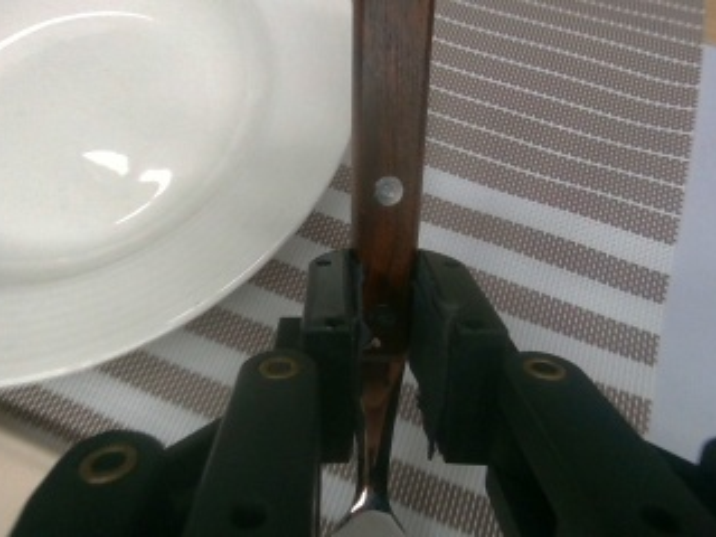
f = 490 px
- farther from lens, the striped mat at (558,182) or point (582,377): striped mat at (558,182)
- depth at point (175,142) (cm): 18
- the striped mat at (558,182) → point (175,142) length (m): 0.14
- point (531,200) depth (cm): 18
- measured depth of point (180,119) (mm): 180
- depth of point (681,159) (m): 0.19
